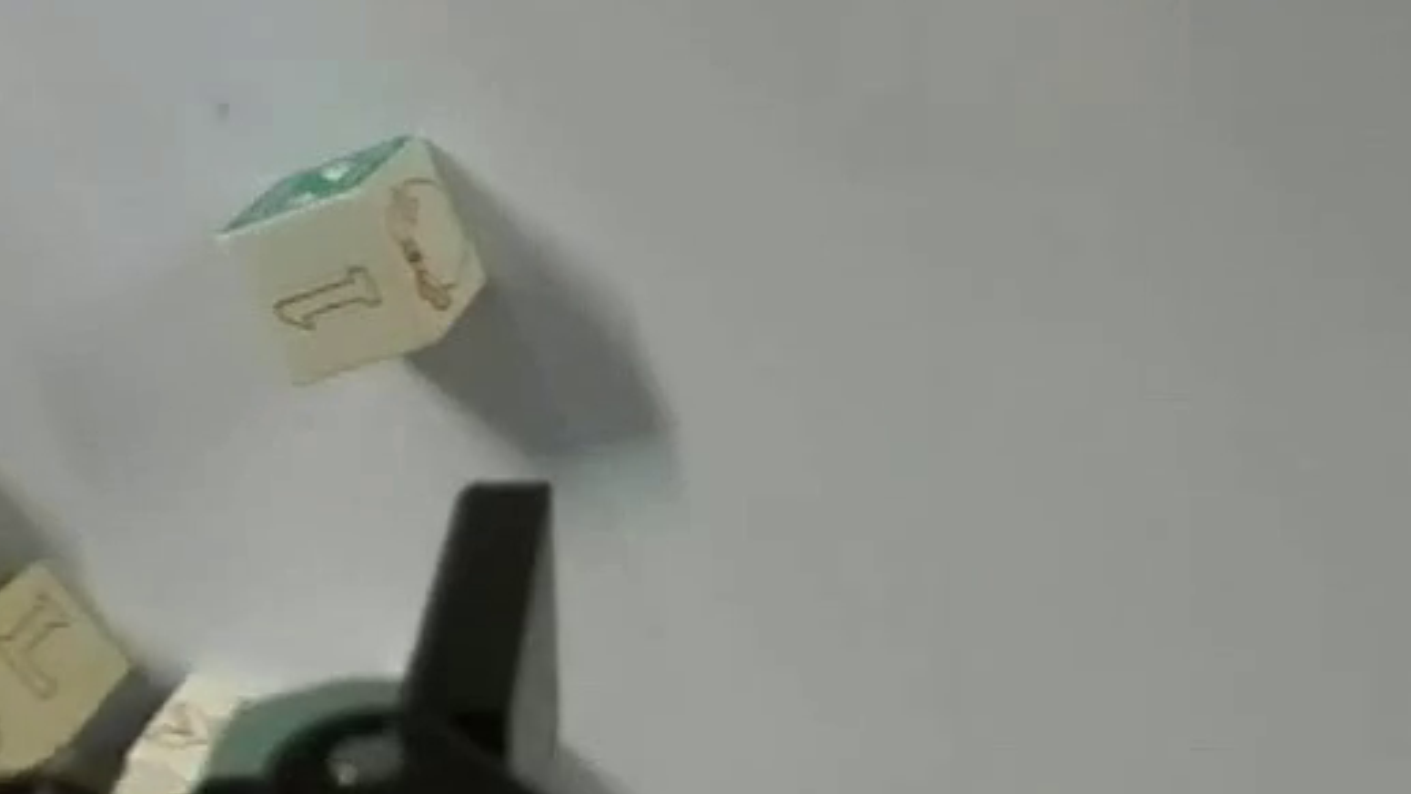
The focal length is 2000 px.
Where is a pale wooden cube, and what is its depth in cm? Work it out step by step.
Pixel: (350, 249)
Endpoints: (256, 305), (456, 218)
Span in pixels = √((456 - 256)² + (305 - 218)²) = 218 px
True span ≈ 3.8 cm
Distance from the camera = focal length · true span / span in pixels = 2000 · 3.8 / 218 = 34.9 cm
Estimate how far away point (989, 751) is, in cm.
39.3
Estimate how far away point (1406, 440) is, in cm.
34.8
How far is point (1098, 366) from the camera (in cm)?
35.3
